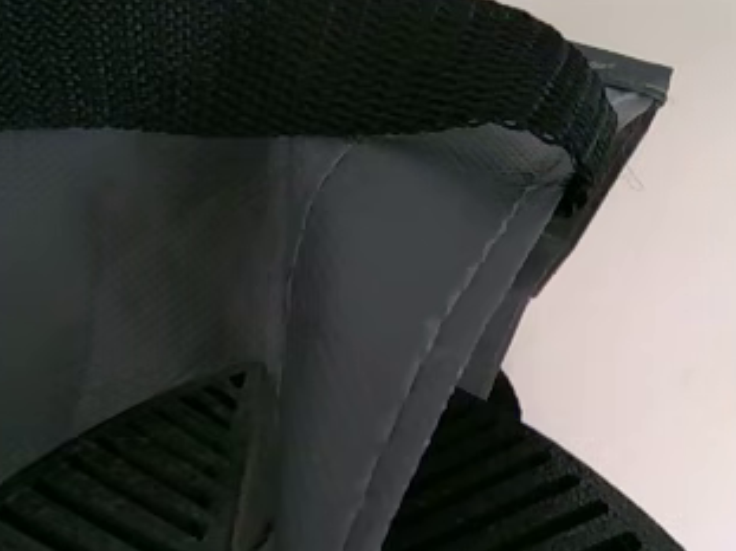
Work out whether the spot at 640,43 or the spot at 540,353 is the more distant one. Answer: The spot at 640,43
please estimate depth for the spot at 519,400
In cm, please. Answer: Approximately 39.1 centimetres
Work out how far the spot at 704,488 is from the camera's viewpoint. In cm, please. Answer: Approximately 40.8 centimetres
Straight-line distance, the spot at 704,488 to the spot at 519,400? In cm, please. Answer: Approximately 9.7 centimetres
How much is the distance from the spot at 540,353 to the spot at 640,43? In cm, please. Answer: Approximately 17.4 centimetres
